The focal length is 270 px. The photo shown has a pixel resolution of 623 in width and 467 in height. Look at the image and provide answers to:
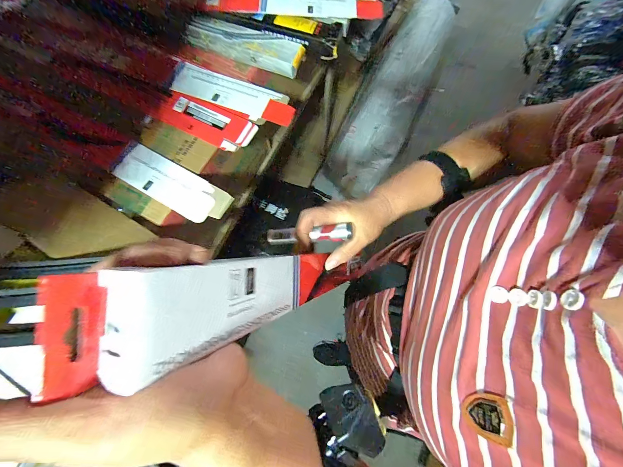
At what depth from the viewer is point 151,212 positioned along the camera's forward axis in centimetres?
43.2

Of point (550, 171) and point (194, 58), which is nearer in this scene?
point (550, 171)

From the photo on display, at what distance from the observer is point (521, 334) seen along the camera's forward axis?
0.188 metres

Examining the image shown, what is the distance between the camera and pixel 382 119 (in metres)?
1.289

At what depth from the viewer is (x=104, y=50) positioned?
48.2 cm

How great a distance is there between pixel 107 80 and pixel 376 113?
1.094 metres

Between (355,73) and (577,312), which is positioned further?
(355,73)

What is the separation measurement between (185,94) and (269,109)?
15.7 cm

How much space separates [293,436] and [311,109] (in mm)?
1217

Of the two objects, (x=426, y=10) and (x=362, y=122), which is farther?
(x=426, y=10)

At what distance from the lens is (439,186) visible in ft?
1.092

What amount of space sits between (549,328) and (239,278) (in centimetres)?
20.2

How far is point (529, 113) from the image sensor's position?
12.60 inches

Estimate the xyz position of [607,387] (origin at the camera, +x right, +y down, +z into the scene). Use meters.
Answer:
(0.158, 0.083, 0.144)

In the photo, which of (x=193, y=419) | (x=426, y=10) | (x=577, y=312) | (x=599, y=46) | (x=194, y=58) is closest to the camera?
(x=193, y=419)

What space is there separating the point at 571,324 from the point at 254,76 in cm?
60.5

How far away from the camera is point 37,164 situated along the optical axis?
0.419 metres

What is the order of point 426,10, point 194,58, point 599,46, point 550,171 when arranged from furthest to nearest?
point 426,10 → point 599,46 → point 194,58 → point 550,171

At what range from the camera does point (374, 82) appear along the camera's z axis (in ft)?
4.325

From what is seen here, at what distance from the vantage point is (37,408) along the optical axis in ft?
0.315

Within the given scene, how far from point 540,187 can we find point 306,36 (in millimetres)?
498

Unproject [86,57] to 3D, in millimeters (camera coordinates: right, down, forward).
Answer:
(-388, -305, 462)

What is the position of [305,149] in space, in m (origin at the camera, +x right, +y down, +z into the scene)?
(-0.030, -0.391, 1.246)
